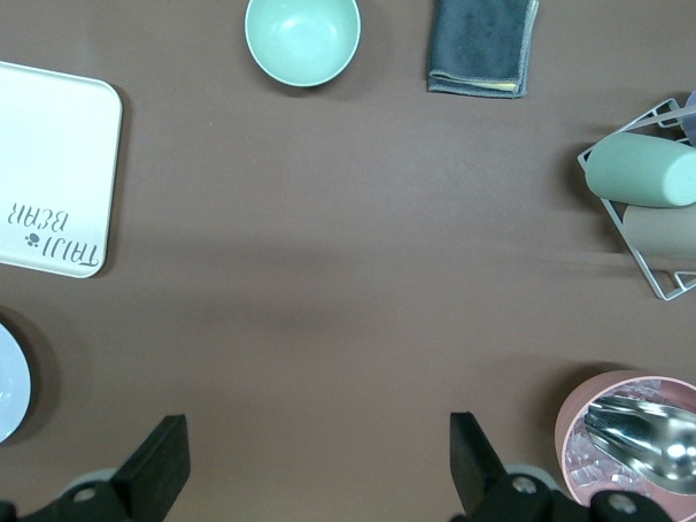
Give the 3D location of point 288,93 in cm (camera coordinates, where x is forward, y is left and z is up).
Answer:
(57.5, 7.7, 21.7)

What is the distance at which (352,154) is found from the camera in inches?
22.89

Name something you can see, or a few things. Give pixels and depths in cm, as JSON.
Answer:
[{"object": "pink bowl", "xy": [573, 417], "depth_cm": 53.1}]

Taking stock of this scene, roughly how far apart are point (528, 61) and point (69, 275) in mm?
677

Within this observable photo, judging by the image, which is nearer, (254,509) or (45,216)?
(45,216)

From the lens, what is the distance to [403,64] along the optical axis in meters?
0.563

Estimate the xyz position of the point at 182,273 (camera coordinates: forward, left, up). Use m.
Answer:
(0.614, 0.229, -0.017)

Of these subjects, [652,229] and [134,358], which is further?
[134,358]

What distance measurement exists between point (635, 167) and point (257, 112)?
44.6 centimetres

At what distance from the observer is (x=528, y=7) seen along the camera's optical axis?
0.537m

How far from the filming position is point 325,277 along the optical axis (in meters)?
0.605

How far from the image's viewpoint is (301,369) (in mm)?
624

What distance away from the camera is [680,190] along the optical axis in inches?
16.72

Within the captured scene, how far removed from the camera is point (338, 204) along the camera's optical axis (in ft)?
1.939

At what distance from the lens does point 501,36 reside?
0.542 meters

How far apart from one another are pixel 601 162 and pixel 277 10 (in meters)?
0.428

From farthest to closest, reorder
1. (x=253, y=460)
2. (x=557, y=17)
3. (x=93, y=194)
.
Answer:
(x=253, y=460) → (x=93, y=194) → (x=557, y=17)

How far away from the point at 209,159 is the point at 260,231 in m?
0.117
